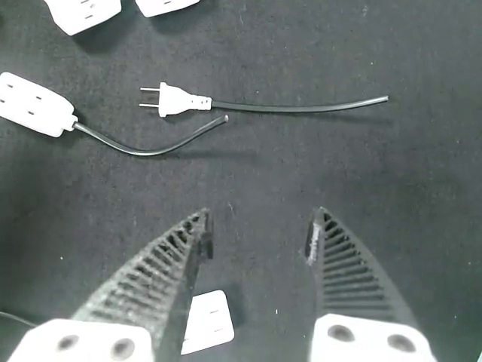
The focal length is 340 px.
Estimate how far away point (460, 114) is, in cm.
26.4
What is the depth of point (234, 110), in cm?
25.9
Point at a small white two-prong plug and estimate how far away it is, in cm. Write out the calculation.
Location: (176, 101)
Edges: (170, 113), (179, 88)
Apparent size = √((179 − 170)² + (113 − 88)²) = 27 px
Physical size ≈ 1.9 cm
Depth = focal length × physical size ÷ apparent size = 340 × 1.9 ÷ 27 = 23.9 cm
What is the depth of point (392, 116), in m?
0.262
